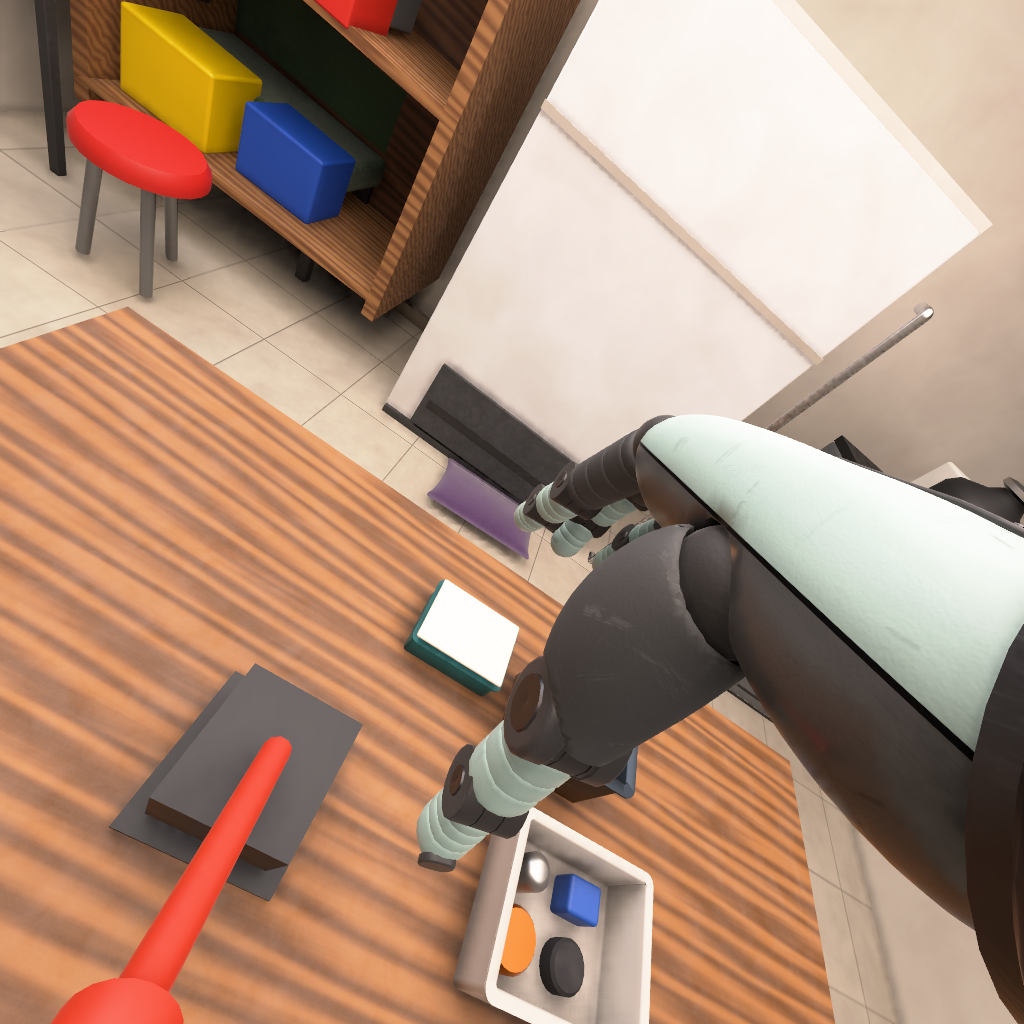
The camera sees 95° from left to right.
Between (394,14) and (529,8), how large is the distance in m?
0.56

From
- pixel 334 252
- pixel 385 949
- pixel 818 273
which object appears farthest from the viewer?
pixel 334 252

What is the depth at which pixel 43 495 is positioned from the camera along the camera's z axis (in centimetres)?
60.3

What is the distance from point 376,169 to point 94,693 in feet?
8.81

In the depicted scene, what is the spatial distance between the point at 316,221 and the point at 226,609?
2.19 m

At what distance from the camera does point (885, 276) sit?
1472 mm

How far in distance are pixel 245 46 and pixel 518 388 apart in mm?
2156

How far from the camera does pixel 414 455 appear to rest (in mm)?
2238

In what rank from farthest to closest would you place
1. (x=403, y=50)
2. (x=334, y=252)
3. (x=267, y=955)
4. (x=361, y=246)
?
(x=361, y=246)
(x=334, y=252)
(x=403, y=50)
(x=267, y=955)

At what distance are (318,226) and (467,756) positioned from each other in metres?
2.62

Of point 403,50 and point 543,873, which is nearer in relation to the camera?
point 543,873

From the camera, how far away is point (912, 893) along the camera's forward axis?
2154mm

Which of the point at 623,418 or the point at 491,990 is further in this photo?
the point at 623,418

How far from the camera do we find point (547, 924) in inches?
25.25

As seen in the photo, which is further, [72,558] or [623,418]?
[623,418]

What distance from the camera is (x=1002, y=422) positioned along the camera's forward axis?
246.8 centimetres

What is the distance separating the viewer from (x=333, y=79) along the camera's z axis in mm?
2266

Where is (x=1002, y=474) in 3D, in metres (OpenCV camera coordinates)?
(2.746, -0.210, 2.625)

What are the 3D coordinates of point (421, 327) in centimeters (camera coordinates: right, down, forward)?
(-55.4, -112.9, 286.8)

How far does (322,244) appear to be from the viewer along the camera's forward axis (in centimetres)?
210.3

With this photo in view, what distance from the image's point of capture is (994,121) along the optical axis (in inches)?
72.40

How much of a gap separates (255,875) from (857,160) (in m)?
2.05

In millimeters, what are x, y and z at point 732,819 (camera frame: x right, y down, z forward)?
(442, 617, 941)
